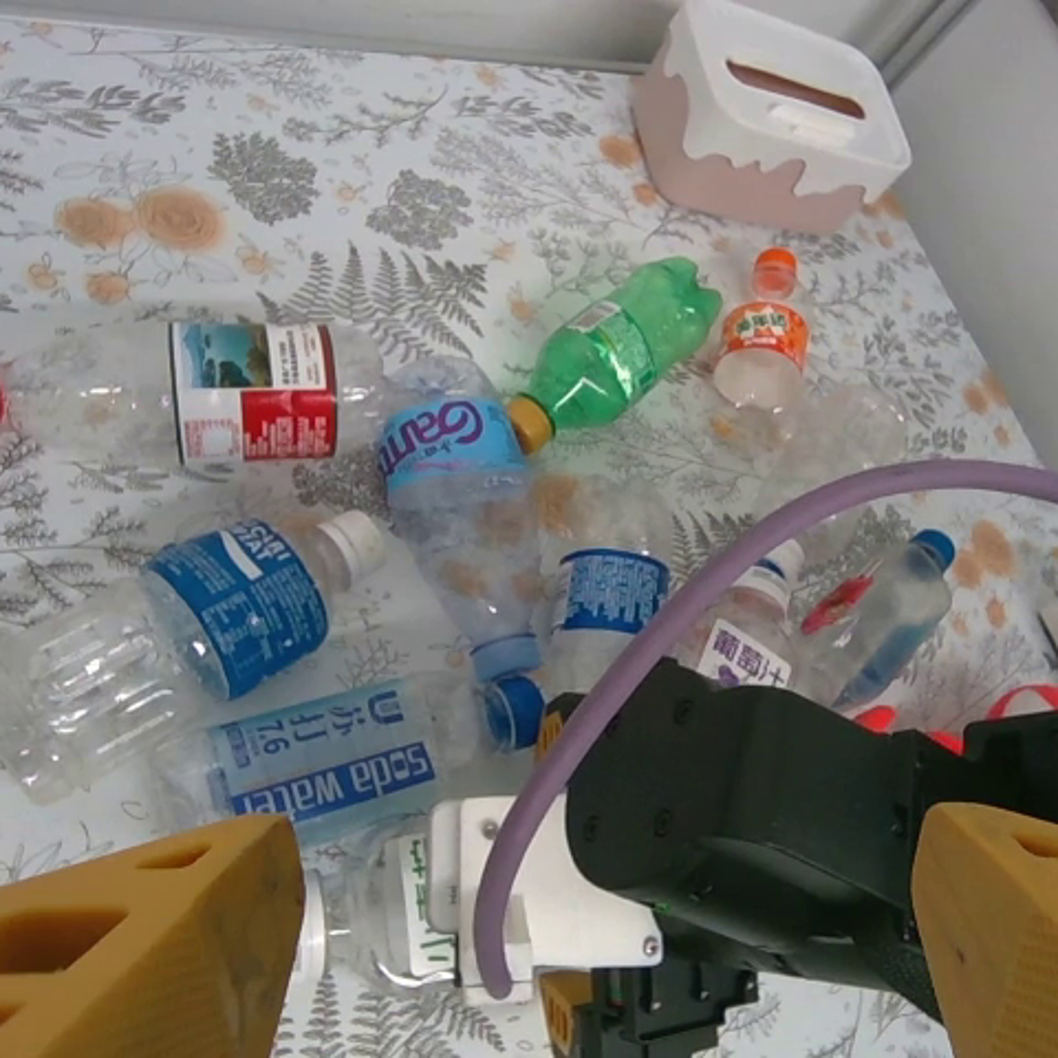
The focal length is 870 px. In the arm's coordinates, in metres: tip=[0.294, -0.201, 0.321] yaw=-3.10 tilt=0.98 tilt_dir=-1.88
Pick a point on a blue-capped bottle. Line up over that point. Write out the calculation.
Blue-capped bottle: at (455, 468)
Spot straight below the gripper: (254, 926)
Gap right in the picture ≈ 0.056 m
Gap up in the picture ≈ 0.200 m
Picture right, in the arm's axes = (cos(yaw), sin(yaw)) = (cos(-3.10), sin(-3.10)) = (-0.999, -0.042)
Picture up, in the arm's axes = (-sin(yaw), cos(yaw)) = (0.042, -0.999)
Move = gap right * picture right + gap up * picture up = 0.056 * (-0.999, -0.042) + 0.200 * (0.042, -0.999) = (-0.048, -0.202) m
Goal = tip + move = (0.294, -0.201) + (-0.048, -0.202) = (0.246, -0.403) m
Length of the move = sqrt((-0.048)^2 + (-0.202)^2) = 0.208 m
Lined up before the move (within 0.02 m)? 0.208 >= 0.02, so no
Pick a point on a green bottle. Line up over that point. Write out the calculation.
Green bottle: at (607, 358)
Spot straight below the gripper: (254, 926)
Gap right in the picture ≈ 0.136 m
Gap up in the picture ≈ 0.286 m
Picture right, in the arm's axes = (cos(yaw), sin(yaw)) = (cos(-3.10), sin(-3.10)) = (-0.999, -0.042)
Picture up, in the arm's axes = (-sin(yaw), cos(yaw)) = (0.042, -0.999)
Move = gap right * picture right + gap up * picture up = 0.136 * (-0.999, -0.042) + 0.286 * (0.042, -0.999) = (-0.124, -0.291) m
Goal = tip + move = (0.294, -0.201) + (-0.124, -0.291) = (0.170, -0.492) m
Length of the move = sqrt((-0.124)^2 + (-0.291)^2) = 0.316 m
Lined up before the move (within 0.02 m)? 0.316 >= 0.02, so no
